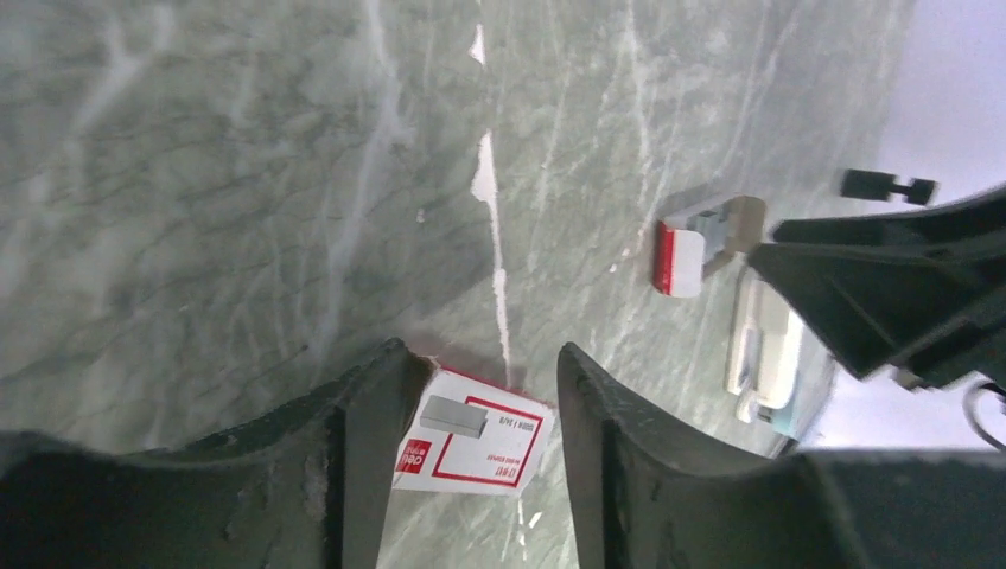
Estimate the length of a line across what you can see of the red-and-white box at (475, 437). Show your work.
True span ≈ 3.8 cm
Edge pixels: (457, 492), (493, 385)
Apparent span = √((493 - 457)² + (492 - 385)²) = 113 px
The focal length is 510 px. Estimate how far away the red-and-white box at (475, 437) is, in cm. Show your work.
Depth = focal length · true span / apparent span = 510 · 3.8 / 113 = 17.2 cm
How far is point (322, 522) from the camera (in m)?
0.065
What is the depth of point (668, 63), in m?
0.217
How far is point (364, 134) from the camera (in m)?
0.127
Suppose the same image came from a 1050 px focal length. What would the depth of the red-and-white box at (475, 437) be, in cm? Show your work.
Depth = focal length · true span / apparent span = 1050 · 3.8 / 113 = 35.3 cm
